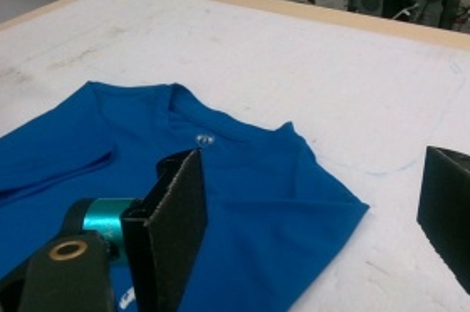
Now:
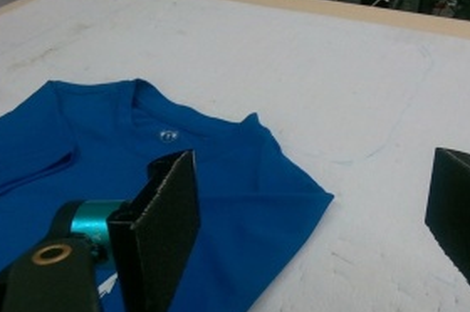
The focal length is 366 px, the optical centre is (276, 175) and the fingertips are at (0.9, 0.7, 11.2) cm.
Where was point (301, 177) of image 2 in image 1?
[336, 186]
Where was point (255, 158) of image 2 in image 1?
[292, 166]
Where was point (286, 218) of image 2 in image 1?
[322, 226]
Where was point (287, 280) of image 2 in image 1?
[324, 286]
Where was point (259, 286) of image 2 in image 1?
[296, 290]
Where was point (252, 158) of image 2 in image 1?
[288, 166]
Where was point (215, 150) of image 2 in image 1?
[250, 155]
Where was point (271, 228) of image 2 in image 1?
[307, 235]
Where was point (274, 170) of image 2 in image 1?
[310, 178]
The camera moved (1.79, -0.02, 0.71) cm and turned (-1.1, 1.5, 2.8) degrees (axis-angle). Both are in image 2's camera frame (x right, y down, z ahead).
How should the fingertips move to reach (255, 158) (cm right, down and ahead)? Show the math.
Match in image 1: (292, 166)
Lens distortion: small
Without the rotation = (292, 166) rotated by (1.1, -1.5, -2.8) degrees = (282, 158)
Disparity in x = 282 − 255 = 27 px
Pixels from centre = 282 − 276 = 6 px
Depth = (focal length × move right − pixels from centre × move ahead) ÷ disparity = (366 × 1.79 − 6 × 0.71) ÷ 27 = (655.14 − 4.26) ÷ 27 = 650.88 ÷ 27 = 24.1 cm
Right of the camera = (x − centre x) × depth ÷ focal length = (255 − 276) × 24.1 ÷ 366 = -1.4 cm
Down from the camera = (y − centre y) × depth ÷ focal length = (158 − 175) × 24.1 ÷ 366 = -1.1 cm
From the fingertips = (right, down, depth) − fingertips = (-1.4, -1.1, 24.1) − (0.9, 0.7, 11.2) = (-2.3, -1.8, 12.9) cm
Would closing now pinch that exact spot? no
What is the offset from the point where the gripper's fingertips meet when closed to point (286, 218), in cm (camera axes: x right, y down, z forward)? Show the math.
Match in image 1: (322, 226)
Lens distortion: small
Without the rotation = (322, 226) rotated by (1.1, -1.5, -2.8) degrees = (314, 217)
Disparity in x = 314 − 286 = 28 px
Pixels from centre = 314 − 276 = 38 px
Depth = (focal length × move right − pixels from centre × move ahead) ÷ disparity = (366 × 1.79 − 38 × 0.71) ÷ 28 = (655.14 − 26.98) ÷ 28 = 628.16 ÷ 28 = 22.4 cm
Right of the camera = (x − centre x) × depth ÷ focal length = (286 − 276) × 22.4 ÷ 366 = 0.6 cm
Down from the camera = (y − centre y) × depth ÷ focal length = (218 − 175) × 22.4 ÷ 366 = 2.6 cm
From the fingertips = (right, down, depth) − fingertips = (0.6, 2.6, 22.4) − (0.9, 0.7, 11.2) = (-0.3, 1.9, 11.2) cm
Would closing now pinch that exact spot? no
